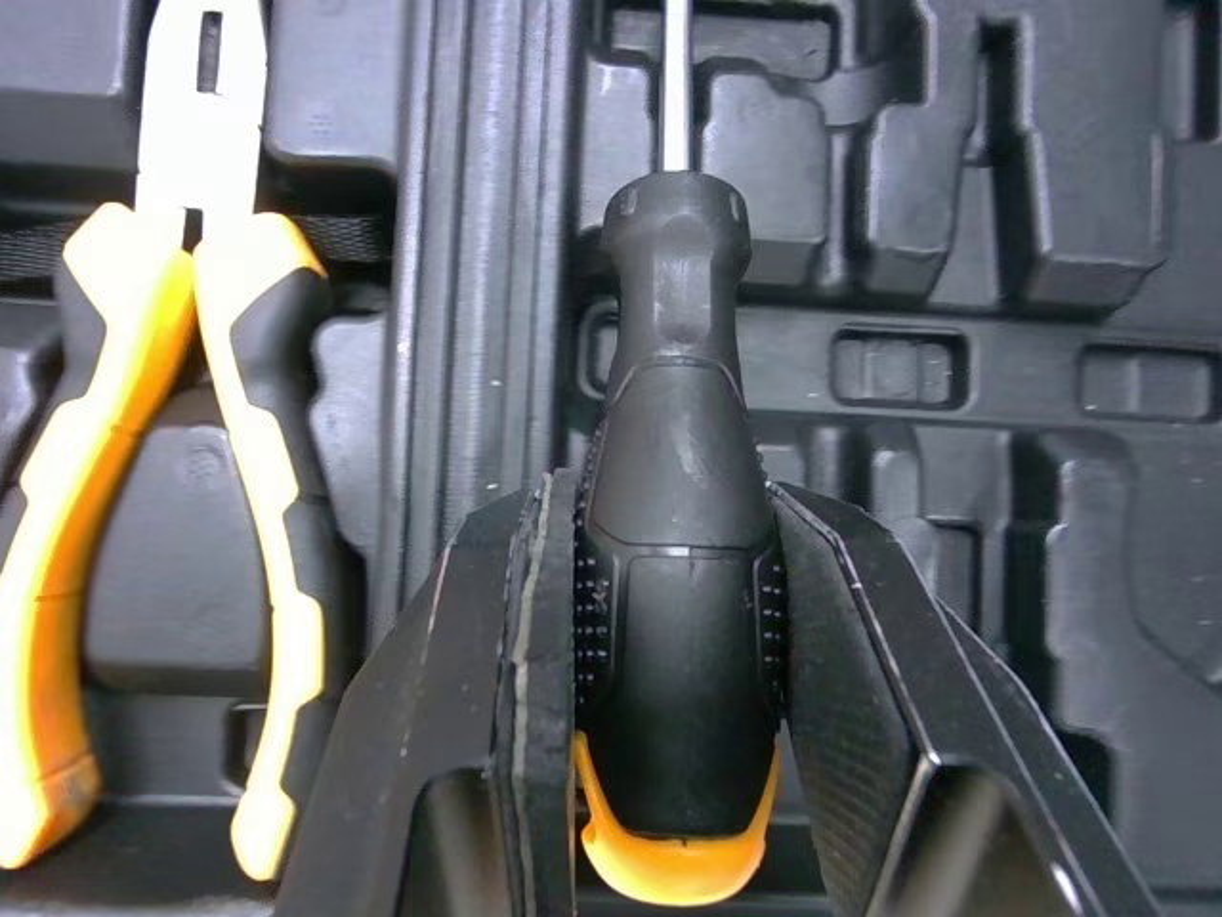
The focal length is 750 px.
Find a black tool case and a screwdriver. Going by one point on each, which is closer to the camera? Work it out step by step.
Black tool case: pixel (978, 182), depth ≈ 12.8 cm
Screwdriver: pixel (676, 553), depth ≈ 7.6 cm
Comparison: 7.6 < 12.8
Closer: screwdriver
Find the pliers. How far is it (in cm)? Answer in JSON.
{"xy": [134, 295], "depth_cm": 11.7}
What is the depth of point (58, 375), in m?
0.121
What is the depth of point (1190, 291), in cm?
12.8
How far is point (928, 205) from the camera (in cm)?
12.4
